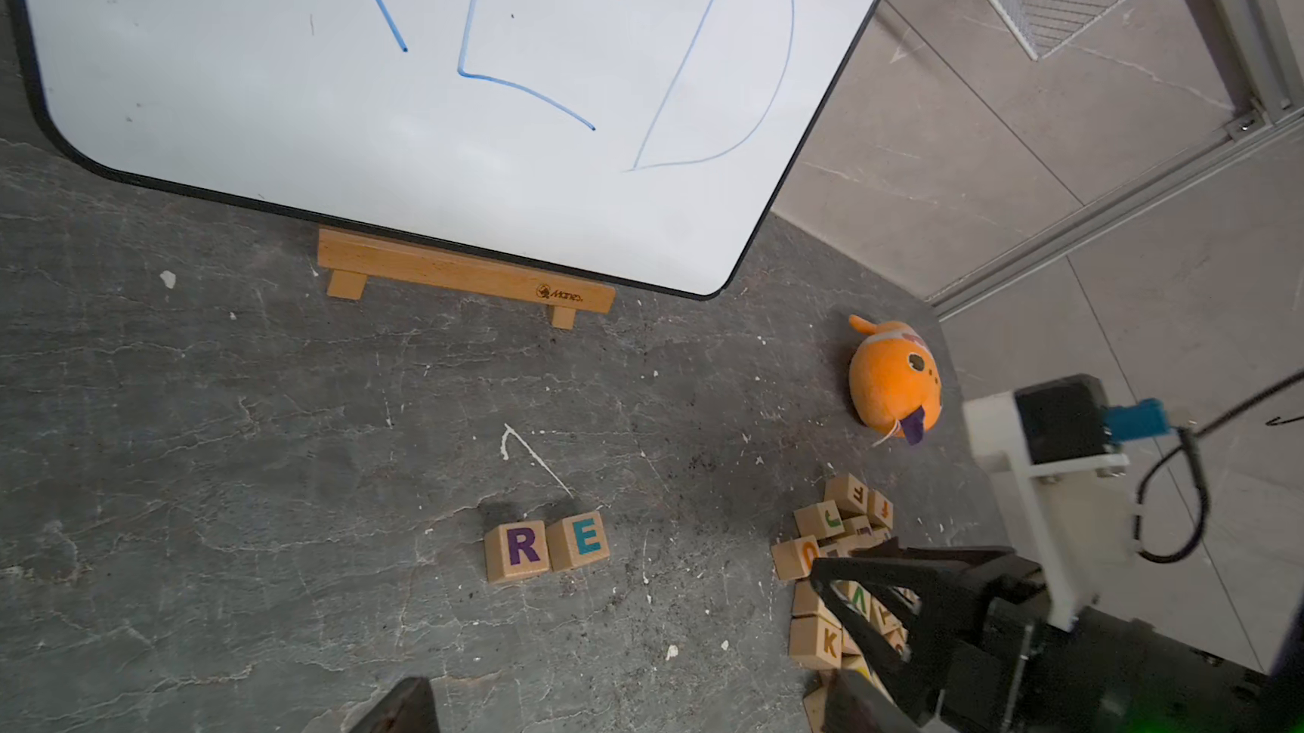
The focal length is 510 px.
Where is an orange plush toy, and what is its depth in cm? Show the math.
Pixel: (891, 372)
Opposite edges: (895, 321), (895, 434)
Span in the image = 434 − 321 = 113 px
Real span ≈ 12.2 cm
Depth = focal length × real span / span in the image = 510 × 12.2 / 113 = 55.1 cm
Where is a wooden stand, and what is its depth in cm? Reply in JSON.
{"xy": [362, 256], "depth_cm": 28.8}
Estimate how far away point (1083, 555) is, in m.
0.203
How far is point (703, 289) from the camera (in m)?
0.439
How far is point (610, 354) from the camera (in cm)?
43.3
